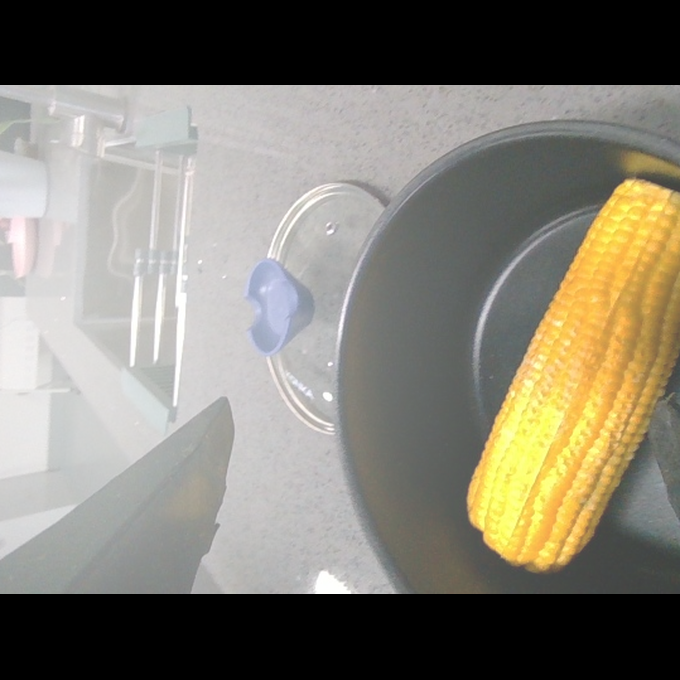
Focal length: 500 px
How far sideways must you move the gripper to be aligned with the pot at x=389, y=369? Looks like 8 millimeters to the left.
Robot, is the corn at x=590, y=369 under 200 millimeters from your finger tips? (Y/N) Y
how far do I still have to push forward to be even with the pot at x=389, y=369 About 108 millimeters.
